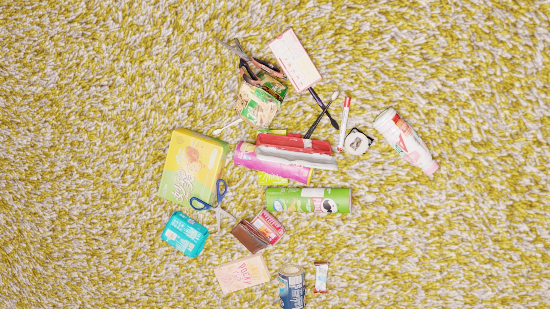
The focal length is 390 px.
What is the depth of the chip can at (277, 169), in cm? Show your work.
Edge pixels: (234, 151), (312, 173)
Actual size across the view ≈ 21.6 cm
Apparent size = √((312 - 234)² + (173 - 151)²) = 81 px
Distance = focal length × actual size / apparent size = 390 × 21.6 / 81 = 104.0 cm
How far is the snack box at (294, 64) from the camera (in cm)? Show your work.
Edge pixels: (278, 35), (310, 86)
Actual size across the view ≈ 15.9 cm
Apparent size = √((310 - 278)² + (86 - 35)²) = 60 px
Distance = focal length × actual size / apparent size = 390 × 15.9 / 60 = 103.3 cm
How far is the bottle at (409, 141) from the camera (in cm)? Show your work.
Edge pixels: (379, 114), (434, 171)
Actual size across the view ≈ 20.4 cm
Apparent size = √((434 - 379)² + (171 - 114)²) = 79 px
Distance = focal length × actual size / apparent size = 390 × 20.4 / 79 = 100.7 cm
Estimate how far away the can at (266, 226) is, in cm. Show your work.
Edge pixels: (256, 215), (280, 239)
Actual size across the view ≈ 9.7 cm
Apparent size = √((280 - 256)² + (239 - 215)²) = 34 px
Distance = focal length × actual size / apparent size = 390 × 9.7 / 34 = 111.3 cm
